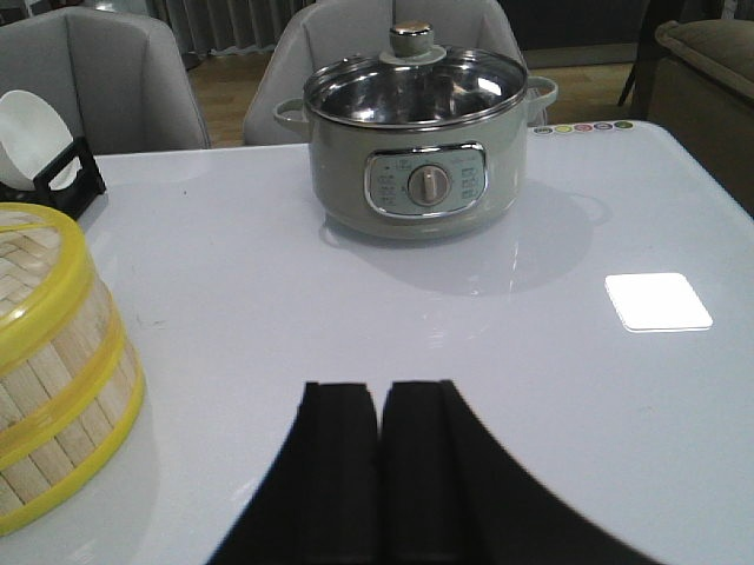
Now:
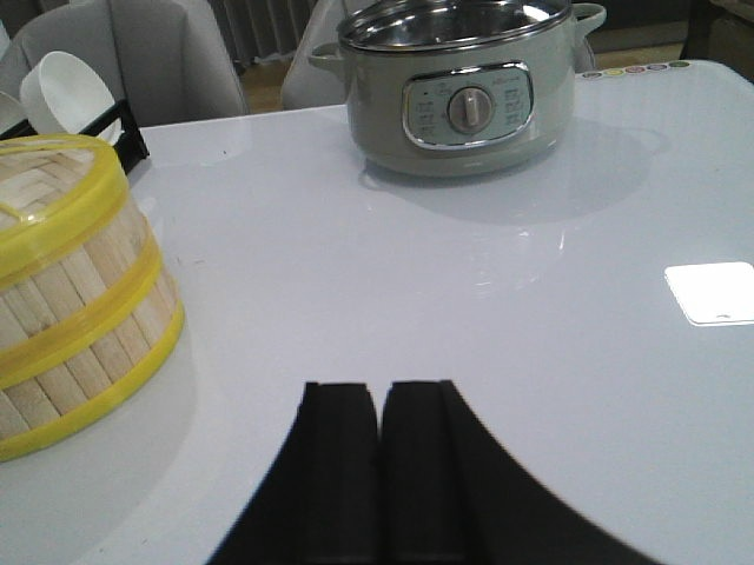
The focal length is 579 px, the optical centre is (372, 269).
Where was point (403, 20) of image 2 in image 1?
[366, 76]
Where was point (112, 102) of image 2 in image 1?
[70, 140]
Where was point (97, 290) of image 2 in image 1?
[62, 381]
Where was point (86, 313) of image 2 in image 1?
[51, 406]
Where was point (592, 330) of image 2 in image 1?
[534, 418]
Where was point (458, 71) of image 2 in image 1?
[419, 149]
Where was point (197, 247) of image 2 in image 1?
[158, 305]
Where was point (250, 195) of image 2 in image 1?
[211, 246]
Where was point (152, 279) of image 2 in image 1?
[116, 358]
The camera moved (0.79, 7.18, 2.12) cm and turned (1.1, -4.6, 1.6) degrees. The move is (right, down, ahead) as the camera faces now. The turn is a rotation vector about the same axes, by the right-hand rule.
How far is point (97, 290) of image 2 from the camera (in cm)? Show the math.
Match in image 1: (62, 381)
Lens distortion: small
Without the rotation = (62, 381) rotated by (-1.1, 4.6, -1.6) degrees = (122, 396)
Shift in y = 396 - 290 = 106 px
Pixels from centre = 396 - 269 = 127 px
Depth = (focal length * move down - pixels from centre * move ahead) / shift = (579 * 7.18 - 127 * 2.12) / 106 = (4157.22 - 269.24) / 106 = 3887.98 / 106 = 36.7 cm
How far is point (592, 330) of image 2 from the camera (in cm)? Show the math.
Match in image 1: (534, 418)
Lens distortion: small
Without the rotation = (534, 418) rotated by (-1.1, 4.6, -1.6) degrees = (591, 429)
Shift in y = 429 - 330 = 99 px
Pixels from centre = 429 - 269 = 160 px
Depth = (focal length * move down - pixels from centre * move ahead) / shift = (579 * 7.18 - 160 * 2.12) / 99 = (4157.22 - 339.2) / 99 = 3818.02 / 99 = 38.6 cm
